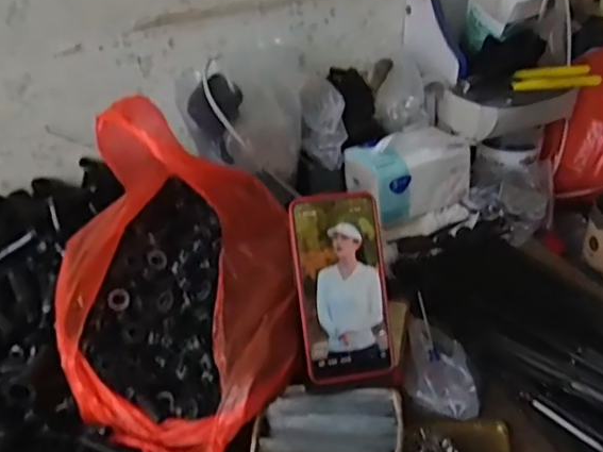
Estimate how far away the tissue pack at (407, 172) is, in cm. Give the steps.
Edges: (347, 189), (469, 146)
Physical size across the line of sight ≈ 16.8 cm
Size in the image = √((469 - 347)² + (189 - 146)²) = 129 px
Focal length ≈ 610 px
Depth = focal length × physical size / size in the image = 610 × 16.8 / 129 = 79.4 cm
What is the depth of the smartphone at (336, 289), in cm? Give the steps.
Edges: (331, 193), (353, 383)
Physical size across the line of sight ≈ 16.9 cm
Size in the image = √((353 - 331)² + (383 - 193)²) = 191 px
Depth = focal length × physical size / size in the image = 610 × 16.9 / 191 = 54.0 cm
